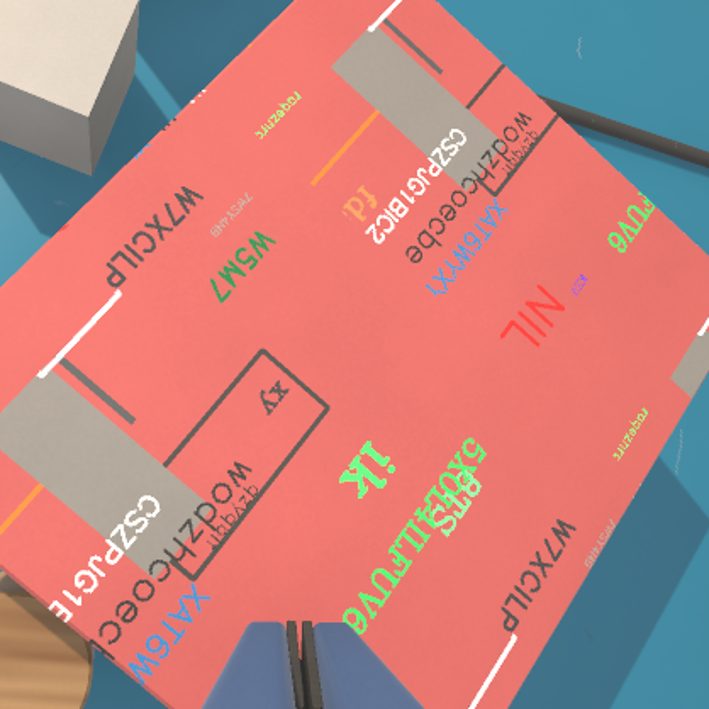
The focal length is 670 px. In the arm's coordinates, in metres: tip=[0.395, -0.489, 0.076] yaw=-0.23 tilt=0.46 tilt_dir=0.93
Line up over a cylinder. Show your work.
Cylinder: at (5, 672)
Where the gripper would land: (286, 632)
Offset right in the picture ≈ -0.052 m
Offset up in the picture ≈ -0.012 m
Picture right, in the arm's axes = (cos(yaw), sin(yaw)) = (cos(-0.23), sin(-0.23)) = (0.974, -0.228)
Picture up, in the arm's axes = (-sin(yaw), cos(yaw)) = (0.228, 0.974)
Move = offset right * picture right + offset up * picture up = -0.052 * (0.974, -0.228) + (-0.012) * (0.228, 0.974) = (-0.053, 0.000) m
Target = tip + move = (0.395, -0.489) + (-0.053, 0.000) = (0.342, -0.489) m
Distance to move = sqrt((-0.053)^2 + 0.000^2) = 0.053 m
Lined up to begin with (within 0.02 m)? 0.053 >= 0.02, so no
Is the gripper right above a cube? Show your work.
Cube: at (43, 55)
Where the gripper would land: (286, 632)
Offset right in the picture ≈ -0.054 m
Offset up in the picture ≈ 0.129 m
Picture right, in the arm's axes = (cos(yaw), sin(yaw)) = (cos(-0.23), sin(-0.23)) = (0.974, -0.228)
Picture up, in the arm's axes = (-sin(yaw), cos(yaw)) = (0.228, 0.974)
Move = offset right * picture right + offset up * picture up = -0.054 * (0.974, -0.228) + 0.129 * (0.228, 0.974) = (-0.023, 0.138) m
Target = tip + move = (0.395, -0.489) + (-0.023, 0.138) = (0.372, -0.351) m
Distance to move = sqrt((-0.023)^2 + 0.138^2) = 0.140 m
Lined up (within 0.02 m)? 0.140 >= 0.02, so no
